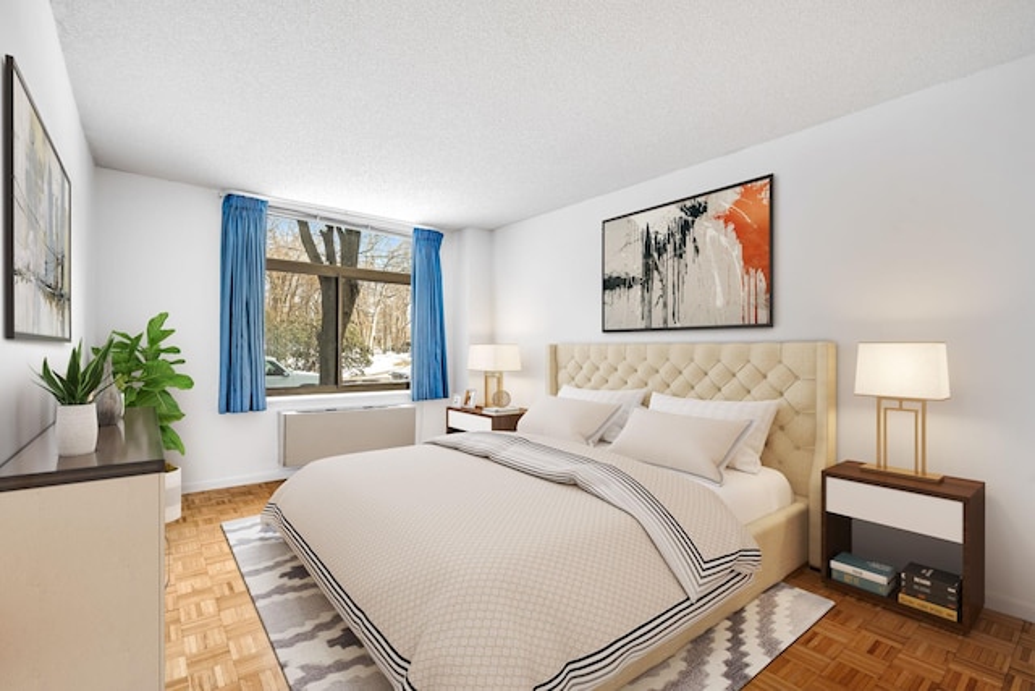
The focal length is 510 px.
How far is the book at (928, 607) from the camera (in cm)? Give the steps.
Edges: (897, 597), (958, 617)
Real span ≈ 28.5 cm
Span in the image = sqrt((958 - 897)^2 + (617 - 597)^2) = 64 px
Depth = focal length * real span / span in the image = 510 * 28.5 / 64 = 227.1 cm
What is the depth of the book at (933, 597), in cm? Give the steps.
Edges: (899, 590), (960, 602)
Real span ≈ 27.6 cm
Span in the image = sqrt((960 - 899)^2 + (602 - 590)^2) = 62 px
Depth = focal length * real span / span in the image = 510 * 27.6 / 62 = 227.0 cm
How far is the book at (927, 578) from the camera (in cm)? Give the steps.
Edges: (900, 576), (961, 585)
Real span ≈ 28.3 cm
Span in the image = sqrt((961 - 900)^2 + (585 - 576)^2) = 62 px
Depth = focal length * real span / span in the image = 510 * 28.3 / 62 = 232.8 cm
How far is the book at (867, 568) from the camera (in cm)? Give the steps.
Edges: (831, 559), (895, 578)
Real span ≈ 32.5 cm
Span in the image = sqrt((895 - 831)^2 + (578 - 559)^2) = 67 px
Depth = focal length * real span / span in the image = 510 * 32.5 / 67 = 247.4 cm
